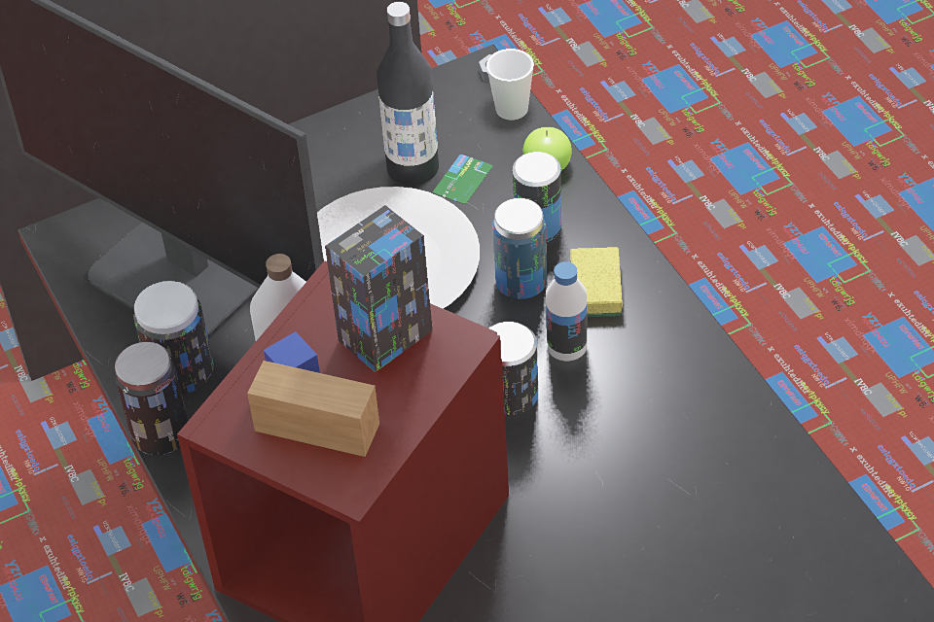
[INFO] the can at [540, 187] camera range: 2.91 m
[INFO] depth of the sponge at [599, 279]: 2.92 m
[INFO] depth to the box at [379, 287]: 2.37 m
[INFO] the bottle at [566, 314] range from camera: 2.79 m
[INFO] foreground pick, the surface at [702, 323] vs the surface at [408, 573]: The surface at [408, 573]
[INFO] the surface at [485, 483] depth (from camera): 2.63 m
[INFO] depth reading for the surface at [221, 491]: 2.53 m
